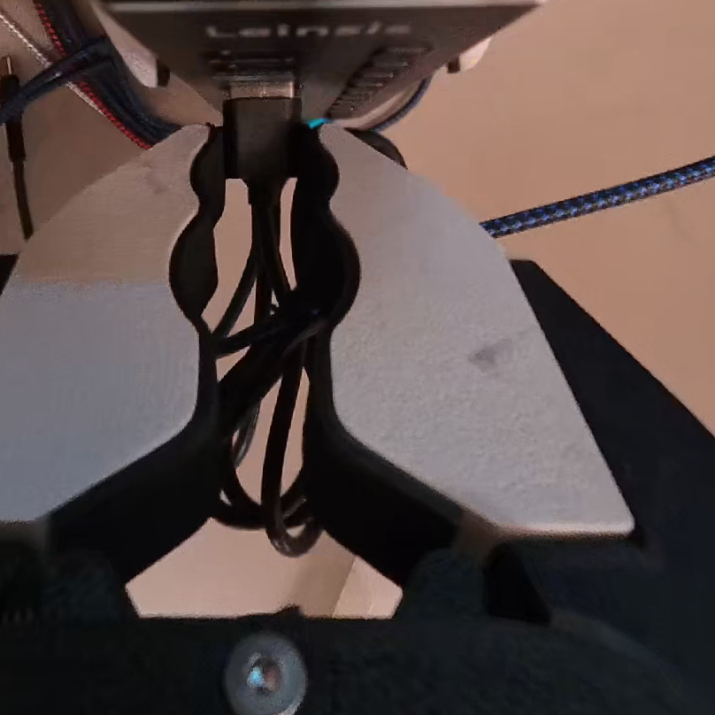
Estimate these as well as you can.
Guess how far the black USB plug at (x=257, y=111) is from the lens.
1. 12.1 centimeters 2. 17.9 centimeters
1.

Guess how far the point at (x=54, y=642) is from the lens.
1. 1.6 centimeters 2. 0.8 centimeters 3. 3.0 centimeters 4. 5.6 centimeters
4.

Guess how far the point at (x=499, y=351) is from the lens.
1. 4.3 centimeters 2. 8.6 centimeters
2.

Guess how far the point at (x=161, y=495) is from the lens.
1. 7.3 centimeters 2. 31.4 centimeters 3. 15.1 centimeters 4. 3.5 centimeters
1.

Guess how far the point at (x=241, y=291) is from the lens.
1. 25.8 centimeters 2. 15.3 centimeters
1.

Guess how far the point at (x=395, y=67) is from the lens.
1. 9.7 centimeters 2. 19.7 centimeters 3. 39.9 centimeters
1.

